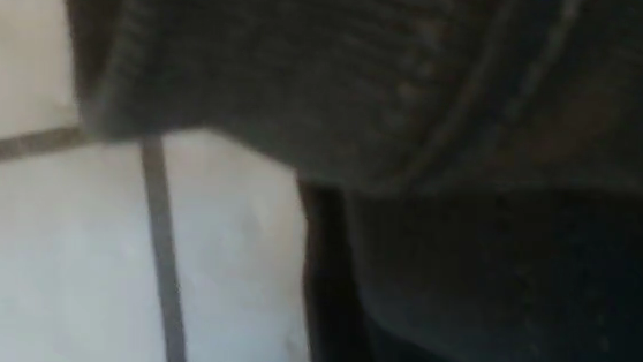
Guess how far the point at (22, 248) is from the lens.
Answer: roughly 99 mm
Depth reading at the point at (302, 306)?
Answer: roughly 117 mm
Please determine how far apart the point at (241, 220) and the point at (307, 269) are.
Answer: roughly 10 mm
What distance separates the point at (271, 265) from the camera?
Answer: roughly 113 mm
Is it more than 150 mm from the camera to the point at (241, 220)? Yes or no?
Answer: no
